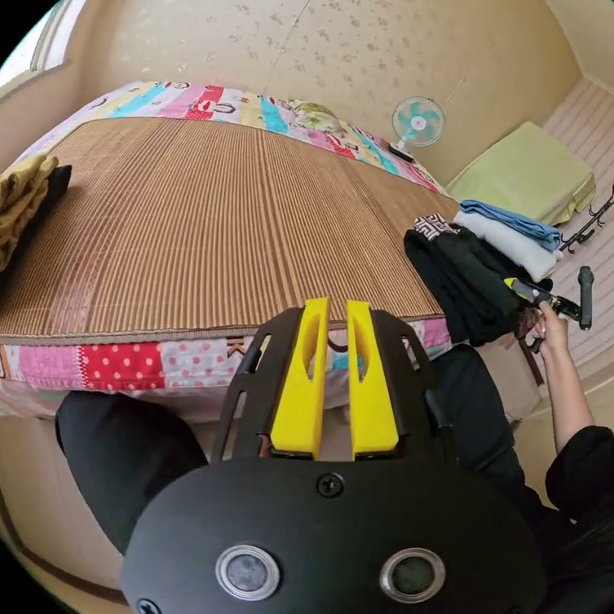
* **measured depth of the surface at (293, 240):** 17 in
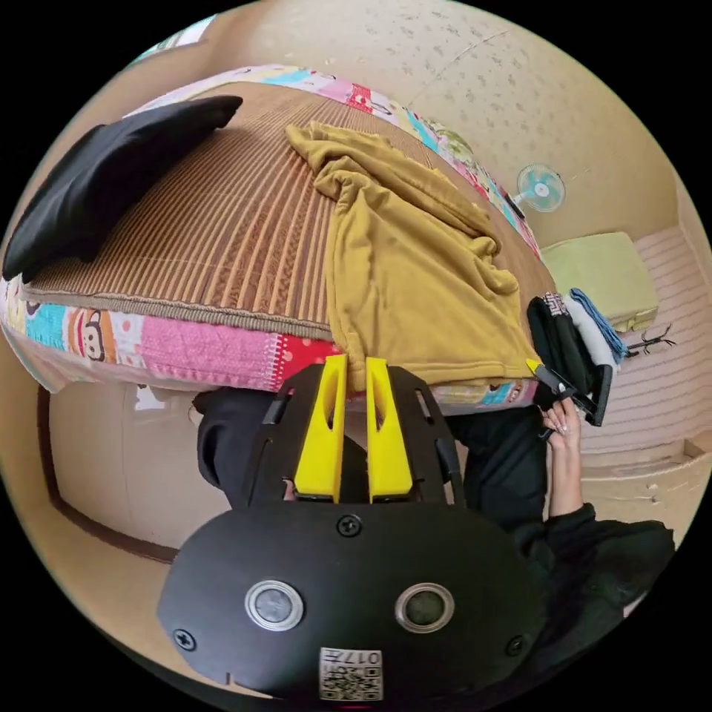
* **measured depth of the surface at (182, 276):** 6 in
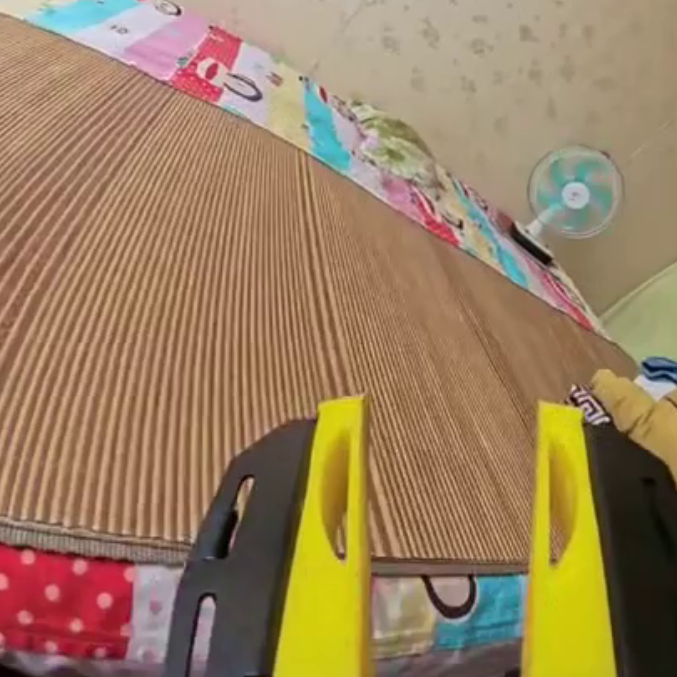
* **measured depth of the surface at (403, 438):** 19 in
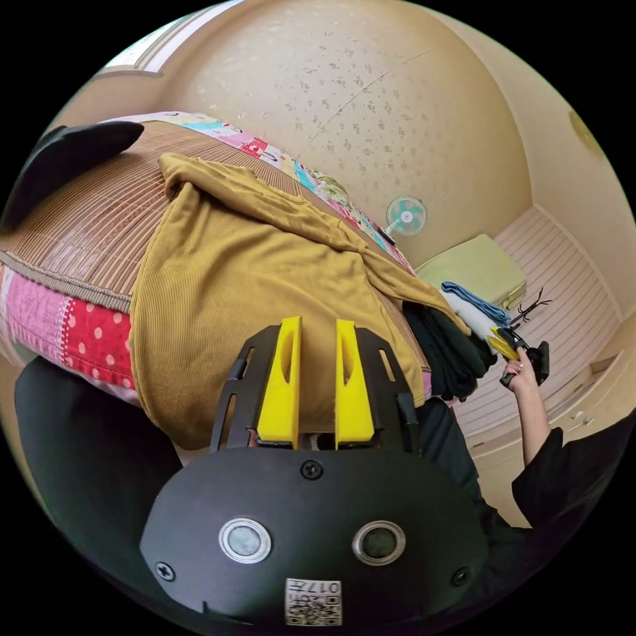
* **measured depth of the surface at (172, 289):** 5 in
